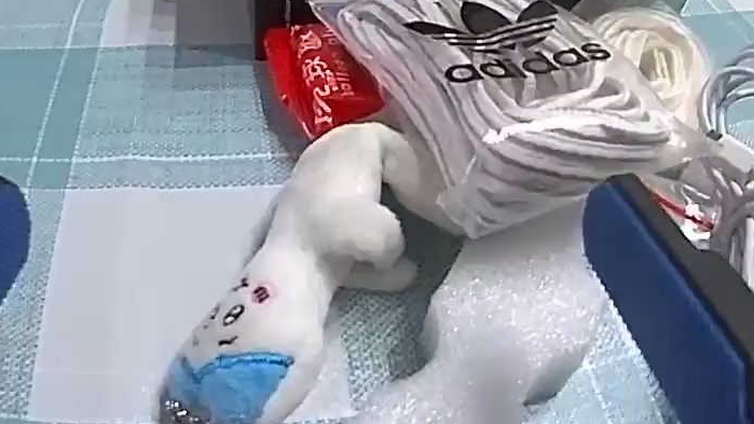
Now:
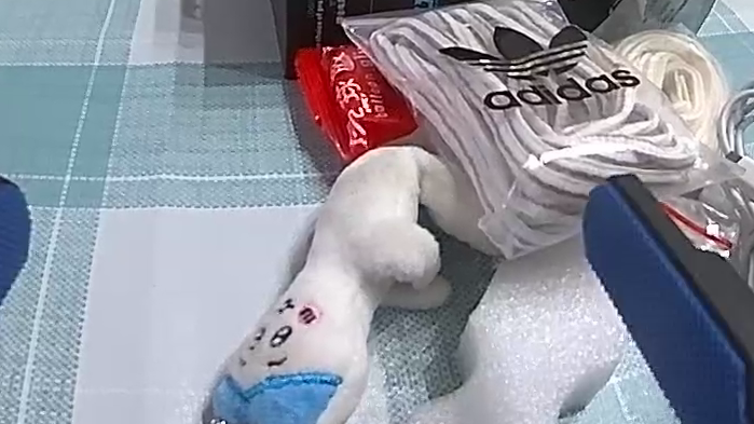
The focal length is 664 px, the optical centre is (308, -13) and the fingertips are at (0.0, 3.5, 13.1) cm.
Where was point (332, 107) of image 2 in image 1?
[299, 85]
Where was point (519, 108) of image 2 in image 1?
[482, 81]
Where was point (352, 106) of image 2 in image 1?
[317, 84]
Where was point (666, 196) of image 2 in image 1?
[642, 175]
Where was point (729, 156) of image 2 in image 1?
[710, 135]
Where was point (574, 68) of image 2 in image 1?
[542, 42]
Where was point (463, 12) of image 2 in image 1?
out of view
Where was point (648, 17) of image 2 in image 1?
out of view
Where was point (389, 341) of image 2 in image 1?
[354, 324]
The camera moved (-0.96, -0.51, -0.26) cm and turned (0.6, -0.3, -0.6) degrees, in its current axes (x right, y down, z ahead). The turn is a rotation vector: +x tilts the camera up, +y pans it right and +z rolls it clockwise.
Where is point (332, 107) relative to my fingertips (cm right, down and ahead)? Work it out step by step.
Match in image 1: (299, 85)
Lens distortion: small
Without the rotation = (299, 85) rotated by (-0.6, 0.3, 0.6) degrees = (301, 92)
Disparity in x = 301 - 332 = -31 px
Pixels from centre = 301 - 308 = -7 px
Depth = (focal length × move right - pixels from centre × move ahead) / disparity = (664 × (-0.96) - (-7) × (-0.26)) / (-31) = (-637.44 - 1.82) / (-31) = -639.26 / (-31) = 20.6 cm
Right of the camera = (x - centre x) × depth / focal length = (332 - 308) × 20.6 / 664 = 0.7 cm
Down from the camera = (y - centre y) × depth / focal length = (107 - (-13)) × 20.6 / 664 = 3.7 cm
From the fingertips = (right, down, depth) - fingertips = (0.7, 3.7, 20.6) - (0.0, 3.5, 13.1) = (0.7, 0.2, 7.5) cm
Would the fingertips close on that exact spot? no
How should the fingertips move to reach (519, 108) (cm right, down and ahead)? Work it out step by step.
Match in image 1: (482, 81)
Lens distortion: too large to triangulate
Depth ≈ 15.2 cm
Right of the camera ≈ 5.1 cm
Down from the camera ≈ 2.9 cm
From the fingertips = (right, down, depth) - fingertips = (5.1, 2.9, 15.2) - (0.0, 3.5, 13.1) = (5.1, -0.6, 2.1) cm
Would the fingertips close on that exact spot? no
